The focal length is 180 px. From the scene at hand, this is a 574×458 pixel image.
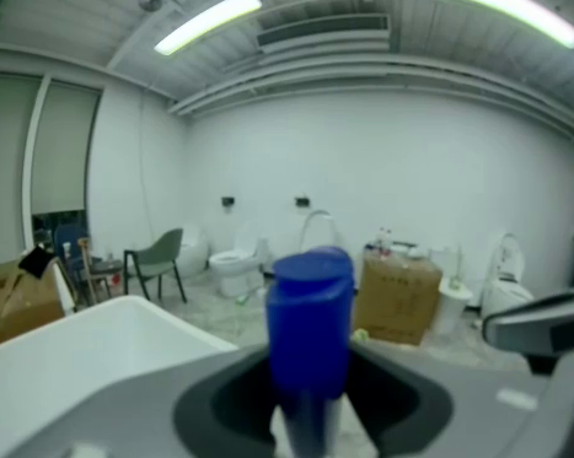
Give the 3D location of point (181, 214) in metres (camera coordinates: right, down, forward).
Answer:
(-1.785, -0.277, 2.988)

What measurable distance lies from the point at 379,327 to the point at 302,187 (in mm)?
1675

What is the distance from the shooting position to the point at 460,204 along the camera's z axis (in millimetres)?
1473

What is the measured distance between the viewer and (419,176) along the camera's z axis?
5.391 ft

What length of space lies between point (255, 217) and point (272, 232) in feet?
1.04

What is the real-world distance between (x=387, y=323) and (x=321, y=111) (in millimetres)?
2314

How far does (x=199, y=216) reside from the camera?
9.437 feet

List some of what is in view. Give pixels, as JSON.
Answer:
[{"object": "bathtub", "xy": [76, 349]}, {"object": "blue bottle", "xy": [309, 332]}]

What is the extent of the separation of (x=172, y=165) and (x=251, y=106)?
1519mm

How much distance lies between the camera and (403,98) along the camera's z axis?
1640mm

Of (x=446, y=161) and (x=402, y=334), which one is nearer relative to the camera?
(x=402, y=334)

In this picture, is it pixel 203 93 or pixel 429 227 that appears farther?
pixel 203 93

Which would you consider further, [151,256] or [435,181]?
[435,181]

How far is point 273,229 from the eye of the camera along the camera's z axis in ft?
7.78

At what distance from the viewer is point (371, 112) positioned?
1797mm

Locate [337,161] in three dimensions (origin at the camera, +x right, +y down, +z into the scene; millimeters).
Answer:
(550, -769, 1997)

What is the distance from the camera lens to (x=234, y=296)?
184.2cm

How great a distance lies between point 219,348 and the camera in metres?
0.43
